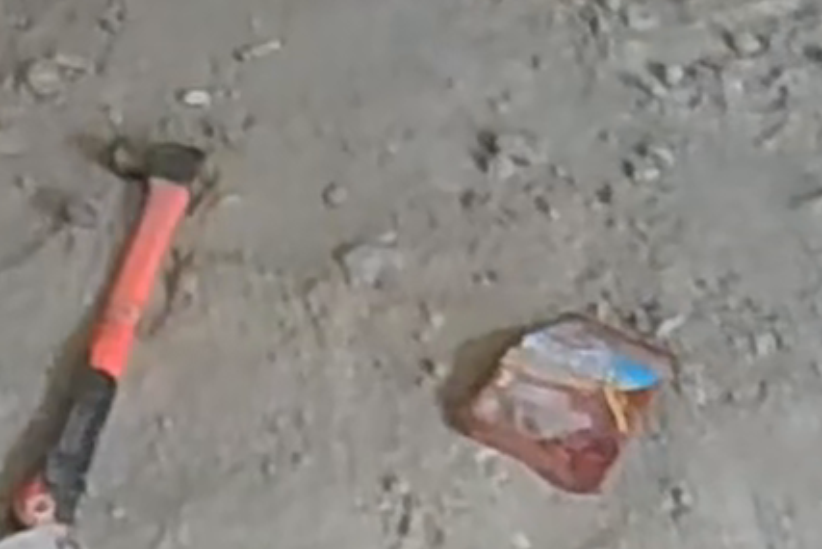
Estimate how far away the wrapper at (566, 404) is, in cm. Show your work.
Edge pixels: (631, 332), (542, 480)
Physical size ≈ 8.7 cm
Size in the image = √((631 - 542)² + (480 - 332)²) = 173 px
Focal length ≈ 1510 px
Depth = focal length × physical size / size in the image = 1510 × 8.7 / 173 = 75.9 cm
